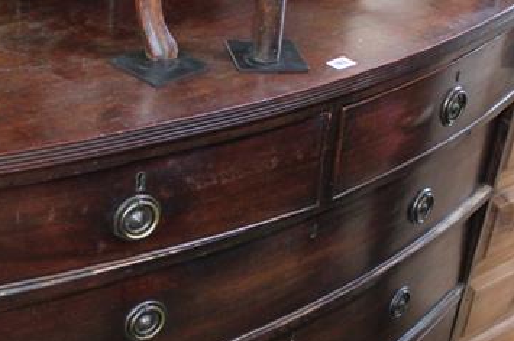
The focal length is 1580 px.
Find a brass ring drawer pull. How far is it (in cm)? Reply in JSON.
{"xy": [136, 217], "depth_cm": 214.3}
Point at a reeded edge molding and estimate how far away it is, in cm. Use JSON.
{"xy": [200, 123], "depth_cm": 212.2}
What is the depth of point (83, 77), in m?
2.20
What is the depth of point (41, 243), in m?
2.10
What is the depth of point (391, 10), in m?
2.47
